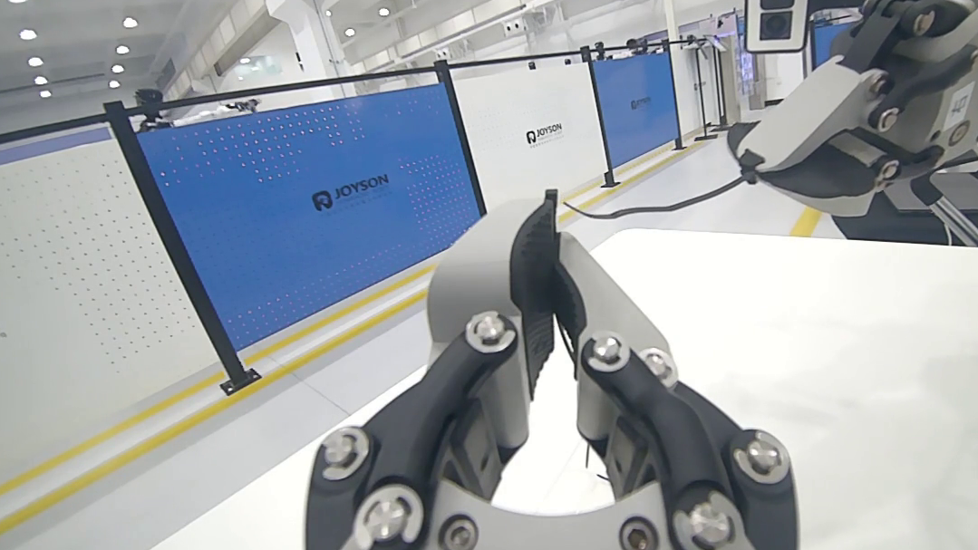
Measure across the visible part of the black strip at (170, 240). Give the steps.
Physical size ≈ 119.7 cm
Edges: (104, 105), (243, 387)
Apparent size = sqrt((243 - 104)^2 + (387 - 105)^2) = 314 px
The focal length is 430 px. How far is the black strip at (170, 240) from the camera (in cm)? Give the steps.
Distance from the camera = focal length * physical size / apparent size = 430 * 119.7 / 314 = 163.9 cm
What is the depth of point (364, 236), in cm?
222.9
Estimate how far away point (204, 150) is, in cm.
173.3
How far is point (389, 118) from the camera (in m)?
2.325
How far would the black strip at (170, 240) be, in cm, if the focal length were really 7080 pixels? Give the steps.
Distance from the camera = focal length * physical size / apparent size = 7080 * 119.7 / 314 = 2699.0 cm
